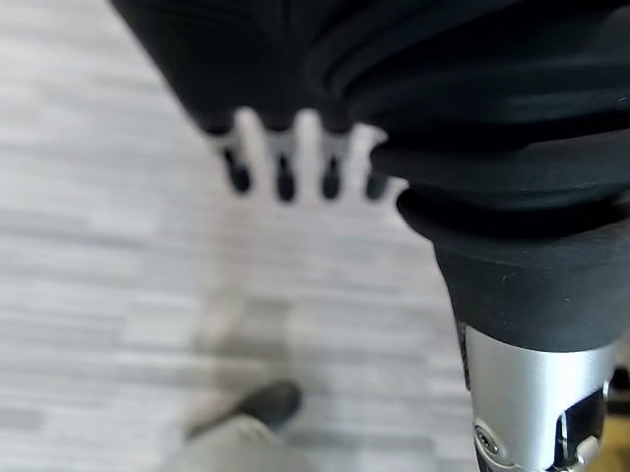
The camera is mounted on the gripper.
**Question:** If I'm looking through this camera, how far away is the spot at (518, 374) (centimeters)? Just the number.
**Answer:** 10.1

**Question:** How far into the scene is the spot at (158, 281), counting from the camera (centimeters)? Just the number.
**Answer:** 56.9

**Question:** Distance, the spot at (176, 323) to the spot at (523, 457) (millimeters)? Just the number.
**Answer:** 545

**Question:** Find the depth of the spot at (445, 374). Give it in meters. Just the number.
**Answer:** 0.578

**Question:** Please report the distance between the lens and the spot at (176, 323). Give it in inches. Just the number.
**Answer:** 21.5

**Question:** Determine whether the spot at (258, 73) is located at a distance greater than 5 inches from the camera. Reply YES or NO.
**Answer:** NO

